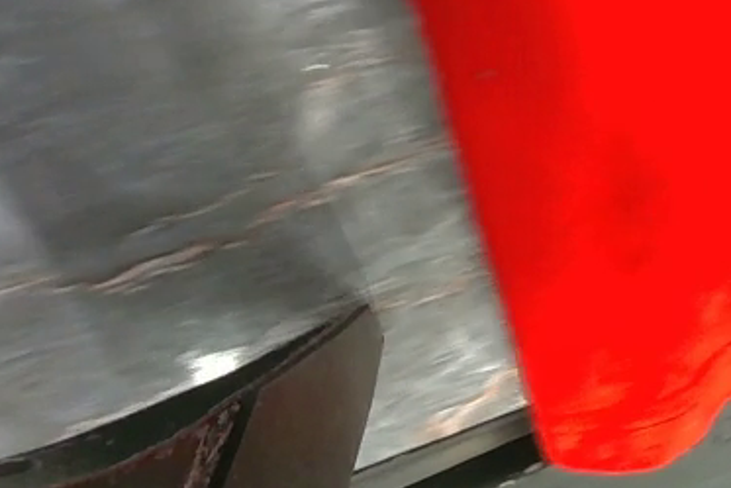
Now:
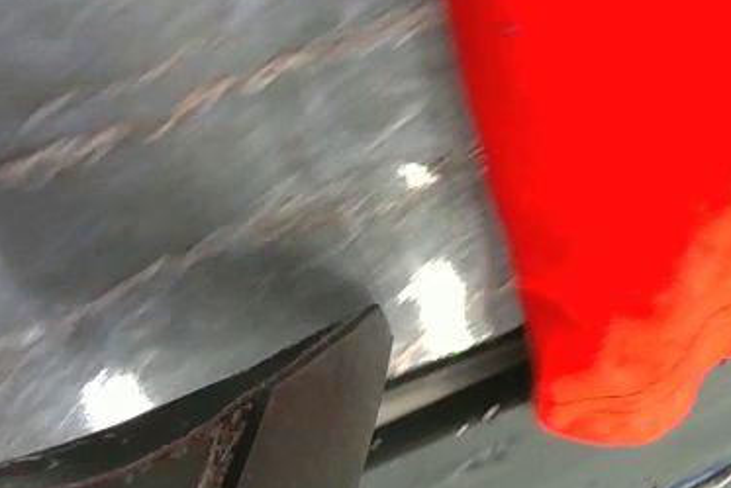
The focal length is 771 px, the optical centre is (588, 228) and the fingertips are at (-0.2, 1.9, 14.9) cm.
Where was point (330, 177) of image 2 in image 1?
[380, 274]
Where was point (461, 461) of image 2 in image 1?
out of view
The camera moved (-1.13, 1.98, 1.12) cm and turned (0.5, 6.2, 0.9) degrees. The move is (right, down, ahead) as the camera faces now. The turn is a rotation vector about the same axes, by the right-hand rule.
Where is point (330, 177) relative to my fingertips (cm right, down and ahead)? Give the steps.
Match in image 1: (380, 274)
Lens distortion: small
Corrected for the turn = (380, 274) rotated by (-0.5, -6.2, -0.9) degrees = (288, 287)
Disparity in y = 287 - 177 = 110 px
Pixels from centre = 287 - 228 = 59 px
Depth = (focal length * move down - pixels from centre * move ahead) / disparity = (771 * 1.98 - 59 * 1.12) / 110 = (1526.58 - 66.08) / 110 = 1460.5 / 110 = 13.3 cm
Right of the camera = (x - centre x) * depth / focal length = (330 - 588) * 13.3 / 771 = -4.5 cm
Down from the camera = (y - centre y) * depth / focal length = (177 - 228) * 13.3 / 771 = -0.9 cm
From the fingertips = (right, down, depth) - fingertips = (-4.5, -0.9, 13.3) - (-0.2, 1.9, 14.9) = (-4.3, -2.8, -1.6) cm
Between the fingers? no
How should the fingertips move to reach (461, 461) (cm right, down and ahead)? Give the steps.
Match in image 1: out of view, so can't triangulate
Depth ~ 18.3 cm
Right of the camera = (x - centre x) * depth / focal length = (461 - 588) * 18.3 / 771 = -3.0 cm
Down from the camera = (y - centre y) * depth / focal length = (461 - 228) * 18.3 / 771 = 5.5 cm
From the fingertips = (right, down, depth) - fingertips = (-3.0, 5.5, 18.3) - (-0.2, 1.9, 14.9) = (-2.8, 3.6, 3.4) cm
Between the fingers? no
